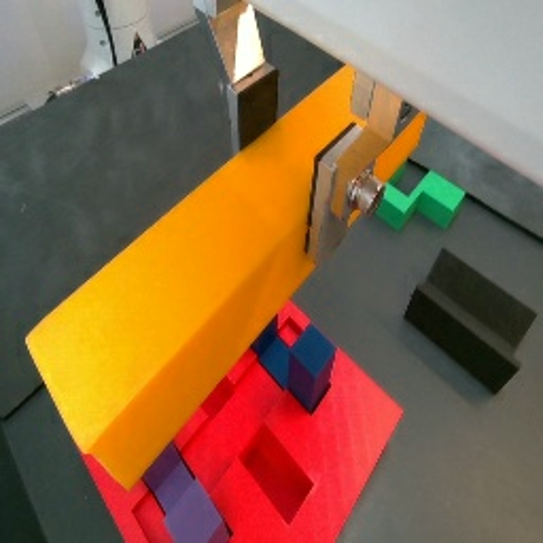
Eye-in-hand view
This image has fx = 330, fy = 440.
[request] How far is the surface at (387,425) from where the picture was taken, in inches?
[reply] 12.2in.
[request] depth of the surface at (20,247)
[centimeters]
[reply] 37.6cm.
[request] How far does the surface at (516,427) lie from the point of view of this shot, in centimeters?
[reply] 36.2cm.
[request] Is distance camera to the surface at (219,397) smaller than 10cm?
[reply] Nope.
